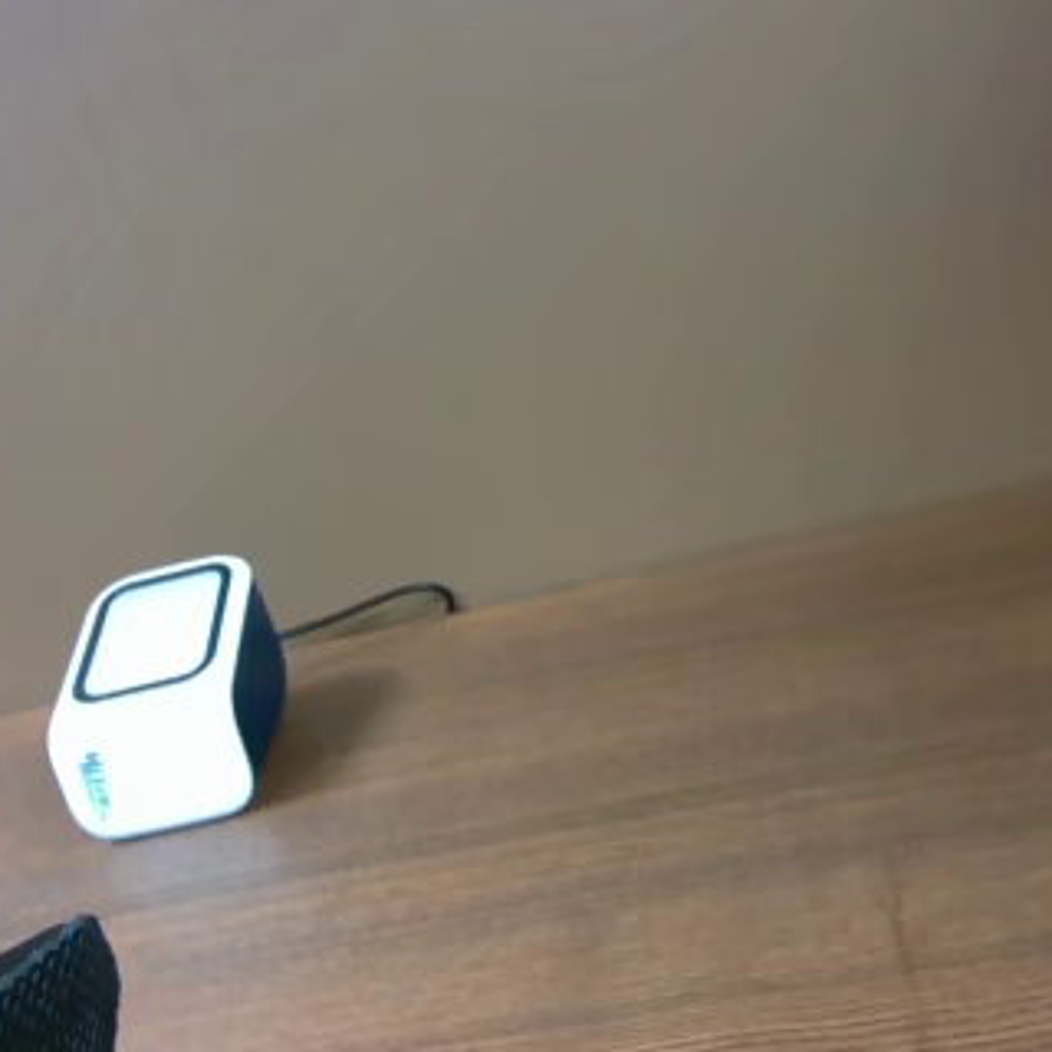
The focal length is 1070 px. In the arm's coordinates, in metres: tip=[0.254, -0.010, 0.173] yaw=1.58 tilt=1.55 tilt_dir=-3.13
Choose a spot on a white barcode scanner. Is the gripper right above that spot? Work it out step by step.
White barcode scanner: at (172, 692)
Where the gripper would land: below the image
Error right in the image ~ -0.244 m
Error up in the image ~ 0.343 m
Image right, in the arm's axes = (cos(yaw), sin(yaw)) = (cos(1.58), sin(1.58)) = (-0.009, 1.000)
Image up, in the arm's axes = (-sin(yaw), cos(yaw)) = (-1.000, -0.009)
Move = error right * image right + error up * image up = -0.244 * (-0.009, 1.000) + 0.343 * (-1.000, -0.009) = (-0.341, -0.247) m
New position = tip + move = (0.254, -0.010) + (-0.341, -0.247) = (-0.087, -0.257) m
Distance to move = sqrt((-0.341)**2 + (-0.247)**2) = 0.421 m
Lined up (within 0.02 m)? 0.421 >= 0.02, so no
